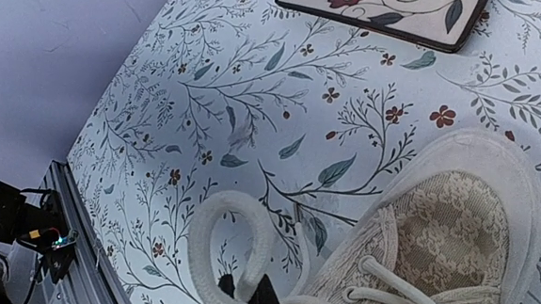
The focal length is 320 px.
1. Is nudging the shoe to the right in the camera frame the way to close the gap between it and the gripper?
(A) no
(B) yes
A
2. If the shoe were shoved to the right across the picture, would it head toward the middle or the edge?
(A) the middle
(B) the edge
B
